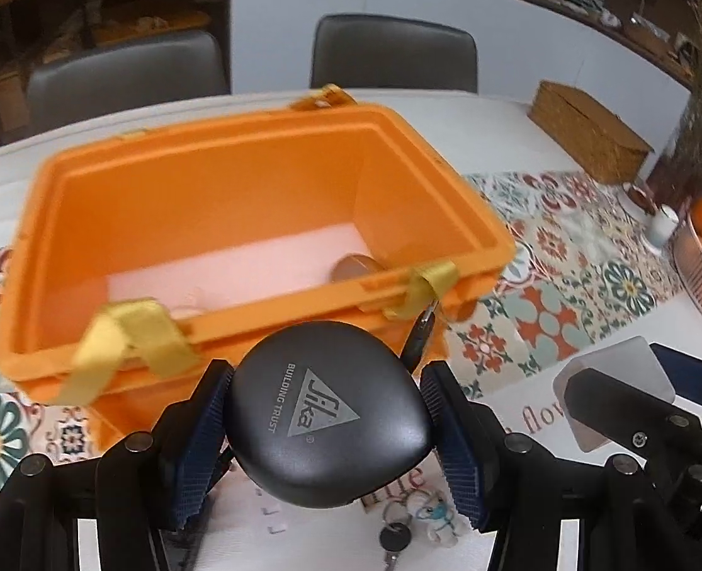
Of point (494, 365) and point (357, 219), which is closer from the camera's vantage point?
point (494, 365)

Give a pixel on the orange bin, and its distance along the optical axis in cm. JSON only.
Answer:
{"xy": [238, 195], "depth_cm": 31.4}

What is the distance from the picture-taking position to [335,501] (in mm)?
93

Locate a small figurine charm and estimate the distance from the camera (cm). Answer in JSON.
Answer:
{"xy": [434, 513], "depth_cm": 22.6}

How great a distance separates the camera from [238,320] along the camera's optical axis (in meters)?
0.161

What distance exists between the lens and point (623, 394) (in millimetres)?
103

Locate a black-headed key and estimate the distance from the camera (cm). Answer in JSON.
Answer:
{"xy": [393, 542], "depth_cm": 22.7}

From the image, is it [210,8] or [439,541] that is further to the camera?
[210,8]

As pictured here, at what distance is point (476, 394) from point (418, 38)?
700mm

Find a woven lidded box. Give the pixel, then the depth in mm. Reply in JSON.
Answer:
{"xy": [587, 138], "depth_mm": 597}

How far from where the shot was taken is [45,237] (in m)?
0.187

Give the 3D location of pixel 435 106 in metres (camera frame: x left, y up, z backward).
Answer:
(-0.167, 0.343, -0.679)

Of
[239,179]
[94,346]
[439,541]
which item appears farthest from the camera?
[239,179]

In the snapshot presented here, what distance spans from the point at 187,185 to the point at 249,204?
0.060 meters

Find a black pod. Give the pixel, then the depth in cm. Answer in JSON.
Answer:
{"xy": [327, 416], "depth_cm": 9.6}

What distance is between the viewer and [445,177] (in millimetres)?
254

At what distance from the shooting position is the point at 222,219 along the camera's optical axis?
32.5 centimetres

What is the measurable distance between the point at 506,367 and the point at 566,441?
94 millimetres

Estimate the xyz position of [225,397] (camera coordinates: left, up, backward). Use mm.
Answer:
(36, -33, -105)

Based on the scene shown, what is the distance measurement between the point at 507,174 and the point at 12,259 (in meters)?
0.611

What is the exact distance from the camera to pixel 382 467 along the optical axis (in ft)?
0.303

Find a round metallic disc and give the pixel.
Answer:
[355, 268]

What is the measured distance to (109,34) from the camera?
83.8 centimetres
